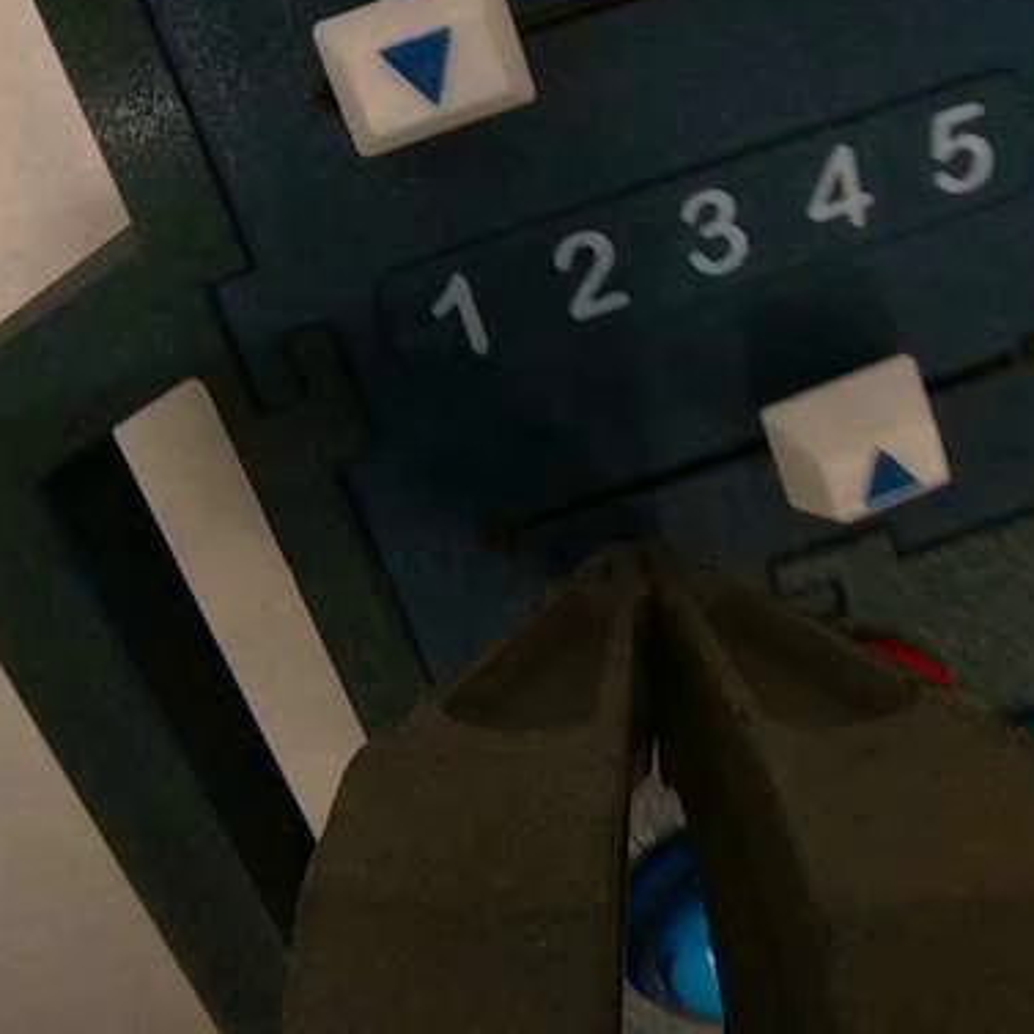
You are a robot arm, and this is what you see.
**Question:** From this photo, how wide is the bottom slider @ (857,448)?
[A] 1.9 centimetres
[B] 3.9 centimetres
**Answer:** [A] 1.9 centimetres

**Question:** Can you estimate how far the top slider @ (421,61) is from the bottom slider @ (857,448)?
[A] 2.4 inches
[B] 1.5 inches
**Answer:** [A] 2.4 inches

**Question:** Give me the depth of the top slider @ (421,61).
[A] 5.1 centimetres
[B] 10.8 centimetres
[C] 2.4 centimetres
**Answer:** [B] 10.8 centimetres

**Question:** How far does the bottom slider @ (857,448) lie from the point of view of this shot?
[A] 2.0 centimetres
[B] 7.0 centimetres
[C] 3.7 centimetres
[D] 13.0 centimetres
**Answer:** [D] 13.0 centimetres

